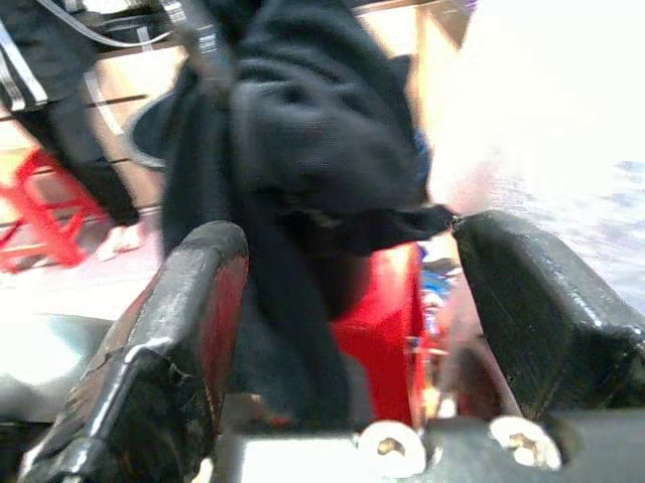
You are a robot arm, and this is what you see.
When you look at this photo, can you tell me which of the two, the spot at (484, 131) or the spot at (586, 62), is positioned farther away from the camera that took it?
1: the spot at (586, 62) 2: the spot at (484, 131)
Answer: 2
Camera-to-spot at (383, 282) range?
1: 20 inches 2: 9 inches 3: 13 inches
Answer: 1
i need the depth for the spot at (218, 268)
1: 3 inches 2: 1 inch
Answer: 1
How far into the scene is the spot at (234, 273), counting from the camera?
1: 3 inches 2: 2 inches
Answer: 1
